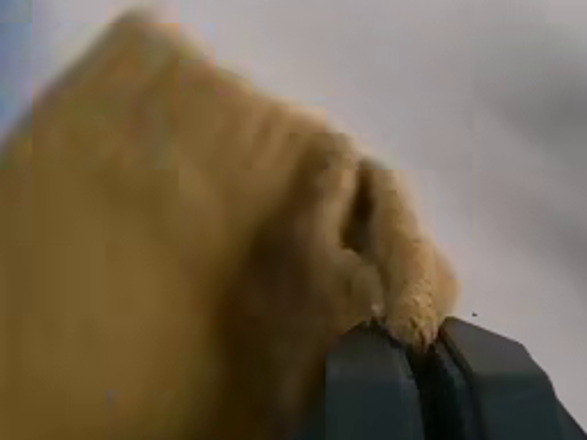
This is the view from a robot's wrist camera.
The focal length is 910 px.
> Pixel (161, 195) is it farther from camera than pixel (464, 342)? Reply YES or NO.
YES
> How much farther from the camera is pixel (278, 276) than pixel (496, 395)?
about 3.3 centimeters
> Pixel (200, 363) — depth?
about 11.1 centimeters
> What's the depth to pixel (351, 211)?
about 10.4 centimeters
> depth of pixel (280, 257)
about 10.9 centimeters
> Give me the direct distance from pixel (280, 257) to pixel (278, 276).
about 0.2 centimeters
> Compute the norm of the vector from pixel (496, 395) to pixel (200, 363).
about 4.6 centimeters
